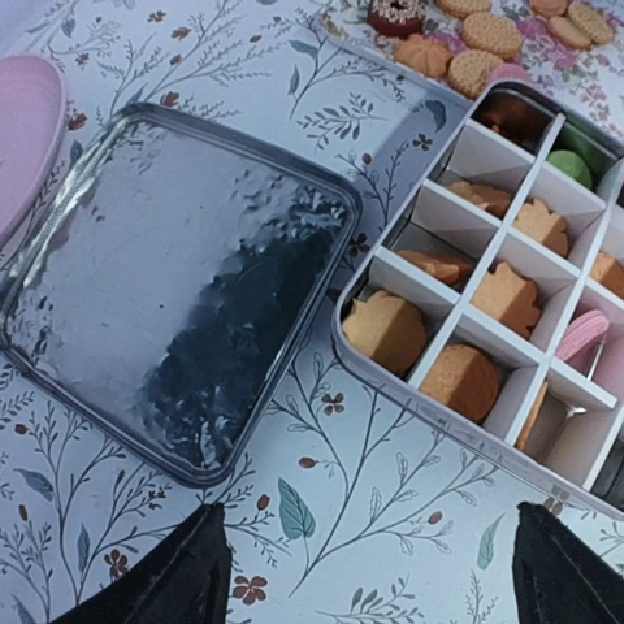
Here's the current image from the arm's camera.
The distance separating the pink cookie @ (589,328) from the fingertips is 15.0 cm.
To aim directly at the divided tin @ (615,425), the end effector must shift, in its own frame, down.
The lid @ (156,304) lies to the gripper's left.
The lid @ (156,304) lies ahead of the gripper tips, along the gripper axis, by 13.8 cm.
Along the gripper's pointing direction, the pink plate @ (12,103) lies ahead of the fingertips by 22.9 cm.
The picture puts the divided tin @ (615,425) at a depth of 17.2 cm.
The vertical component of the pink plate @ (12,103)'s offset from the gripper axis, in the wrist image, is 12.7 cm up.
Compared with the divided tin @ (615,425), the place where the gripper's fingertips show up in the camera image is lower.
